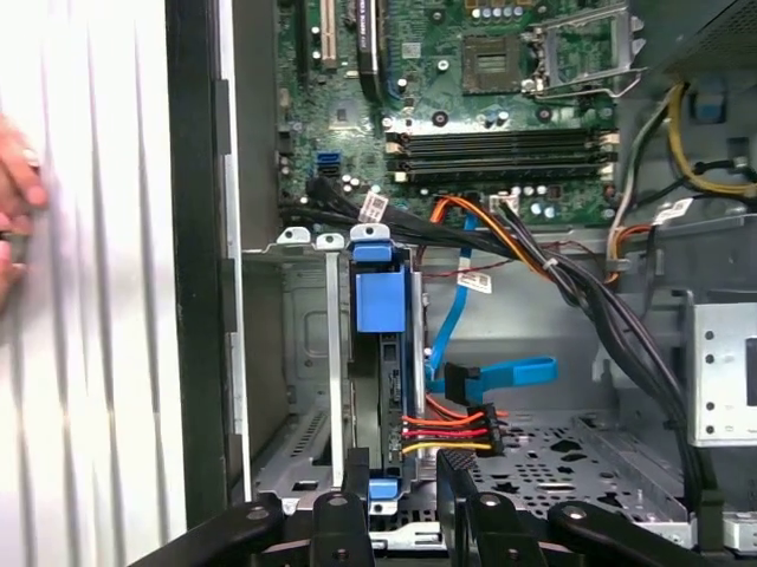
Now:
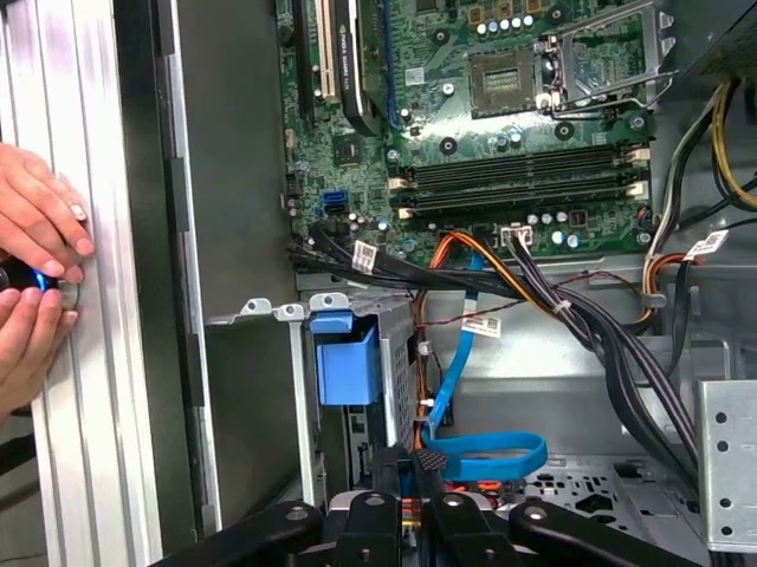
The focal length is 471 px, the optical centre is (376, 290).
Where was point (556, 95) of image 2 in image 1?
[539, 81]
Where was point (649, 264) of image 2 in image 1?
[615, 234]
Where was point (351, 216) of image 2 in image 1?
[345, 178]
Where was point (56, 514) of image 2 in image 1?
out of view
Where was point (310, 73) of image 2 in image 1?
[308, 35]
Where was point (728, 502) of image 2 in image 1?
[712, 405]
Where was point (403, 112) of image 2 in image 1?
[401, 82]
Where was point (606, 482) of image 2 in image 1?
[569, 431]
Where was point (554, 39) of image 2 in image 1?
[539, 31]
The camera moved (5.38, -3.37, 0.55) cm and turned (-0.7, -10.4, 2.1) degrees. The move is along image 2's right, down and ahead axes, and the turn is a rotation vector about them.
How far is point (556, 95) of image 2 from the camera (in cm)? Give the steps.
In image 1: (539, 81)
Lens distortion: small
Without the rotation = (539, 81) rotated by (0.7, 10.4, -2.1) degrees = (635, 48)
Disparity in x = 635 - 556 = 79 px
Pixels from centre = 635 - 376 = 259 px
Depth = (focal length × move right - pixels from centre × move ahead) / disparity = (471 × 5.38 - 259 × 0.55) / 79 = (2533.98 - 142.45) / 79 = 2391.53 / 79 = 30.3 cm
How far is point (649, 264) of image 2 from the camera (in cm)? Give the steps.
In image 1: (615, 234)
Lens distortion: small
Without the rotation = (615, 234) rotated by (0.7, 10.4, -2.1) degrees = (733, 210)
Disparity in x = 733 - 649 = 84 px
Pixels from centre = 733 - 376 = 357 px
Depth = (focal length × move right - pixels from centre × move ahead) / disparity = (471 × 5.38 - 357 × 0.55) / 84 = (2533.98 - 196.35) / 84 = 2337.63 / 84 = 27.8 cm
